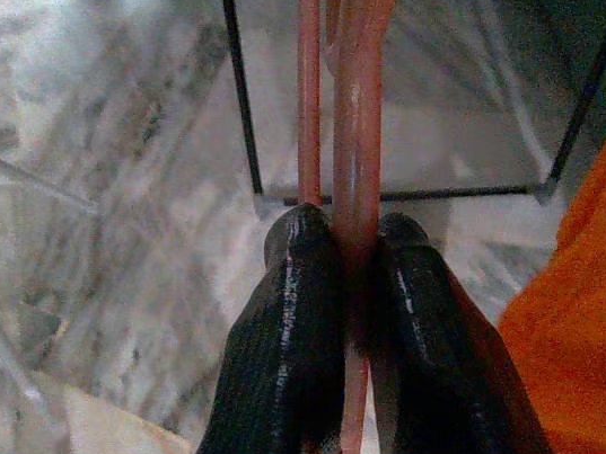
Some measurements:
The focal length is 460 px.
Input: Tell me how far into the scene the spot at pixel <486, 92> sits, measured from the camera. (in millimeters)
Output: Depth: 998 mm.
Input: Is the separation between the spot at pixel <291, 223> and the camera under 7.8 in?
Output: Yes
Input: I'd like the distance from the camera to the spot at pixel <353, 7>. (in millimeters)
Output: It's 72 mm away.
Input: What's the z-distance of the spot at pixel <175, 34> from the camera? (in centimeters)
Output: Around 110.9 cm.
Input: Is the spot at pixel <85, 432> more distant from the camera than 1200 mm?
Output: No
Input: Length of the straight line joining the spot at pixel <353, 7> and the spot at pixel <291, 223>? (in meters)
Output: approx 0.038 m
